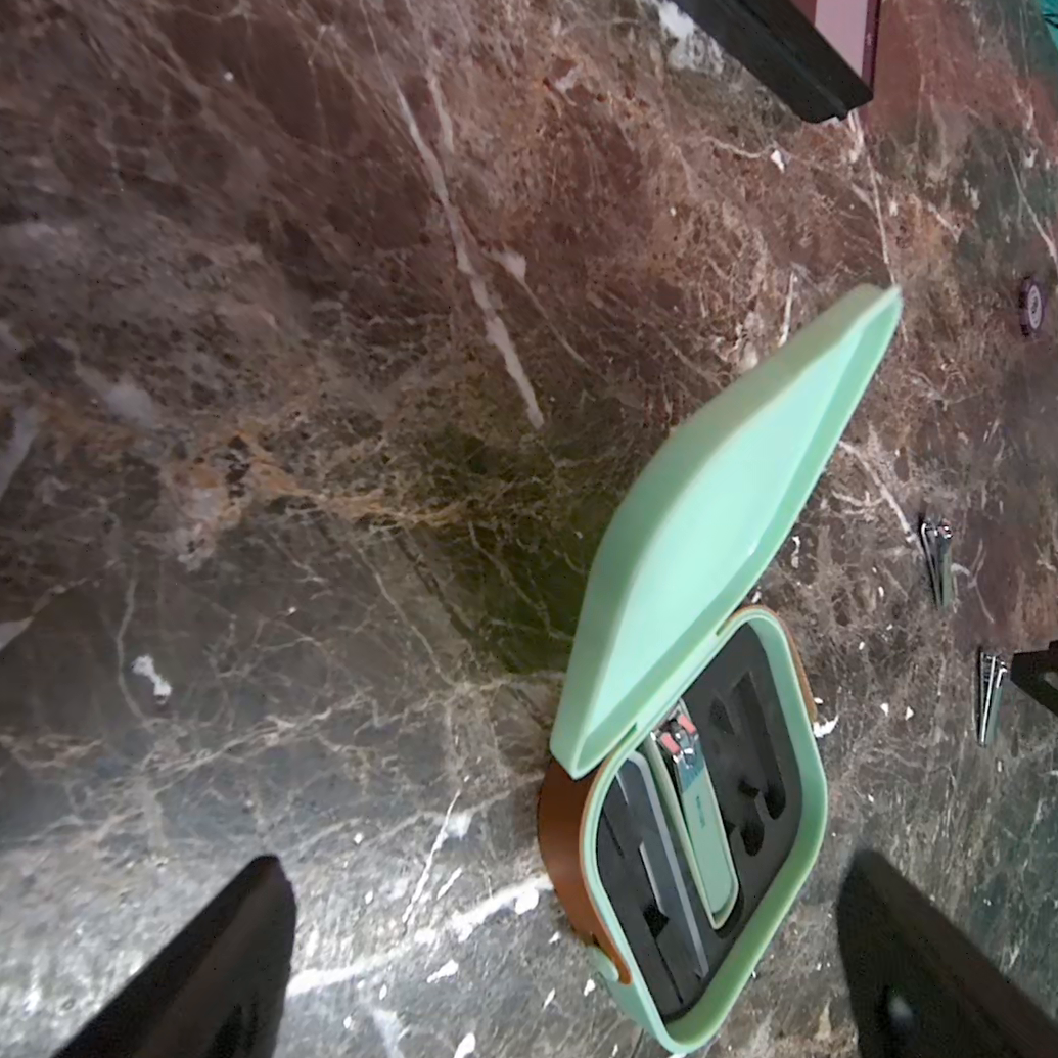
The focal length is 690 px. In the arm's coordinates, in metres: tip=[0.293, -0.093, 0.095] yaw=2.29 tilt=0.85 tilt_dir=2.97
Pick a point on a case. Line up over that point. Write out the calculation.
Case: pixel (609, 821)
Where the gripper would land: (326, 745)
Offset right in the picture ≈ 0.072 m
Offset up in the picture ≈ -0.030 m
Picture right, in the arm's axes = (cos(yaw), sin(yaw)) = (cos(2.29), sin(2.29)) = (-0.659, 0.752)
Picture up, in the arm's axes = (-sin(yaw), cos(yaw)) = (-0.752, -0.659)
Move = offset right · picture right + offset up · picture up = 0.072 · (-0.659, 0.752) + (-0.030) · (-0.752, -0.659) = (-0.025, 0.074) m
Goal = tip + move = (0.293, -0.093) + (-0.025, 0.074) = (0.268, -0.019) m
Distance to move = √((-0.025)² + 0.074²) = 0.078 m
Lined up before the move (within 0.02 m)? 0.078 ≥ 0.02, so no
